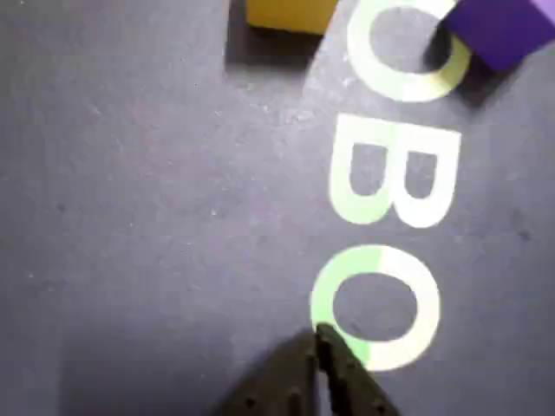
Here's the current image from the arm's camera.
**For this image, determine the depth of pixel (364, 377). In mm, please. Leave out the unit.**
80

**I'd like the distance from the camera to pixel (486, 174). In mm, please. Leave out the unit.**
118

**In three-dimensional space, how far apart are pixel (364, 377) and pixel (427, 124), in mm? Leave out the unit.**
91

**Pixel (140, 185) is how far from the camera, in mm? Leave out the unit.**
105

